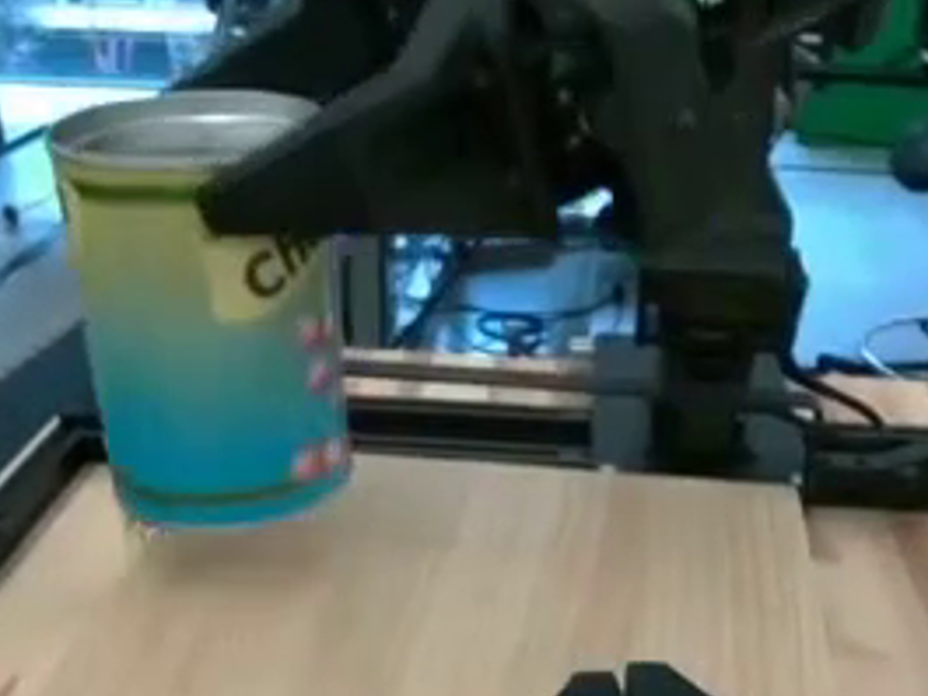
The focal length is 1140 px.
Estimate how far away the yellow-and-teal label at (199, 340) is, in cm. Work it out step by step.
Actual size ≈ 5.7 cm
Edges: (93, 353), (333, 325)
Size in pixels = √((333 - 93)² + (353 - 325)²) = 242 px
Distance = focal length × actual size / size in pixels = 1140 × 5.7 / 242 = 26.9 cm
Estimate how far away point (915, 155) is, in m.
2.293
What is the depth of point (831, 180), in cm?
397.6
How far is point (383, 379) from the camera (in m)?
0.779
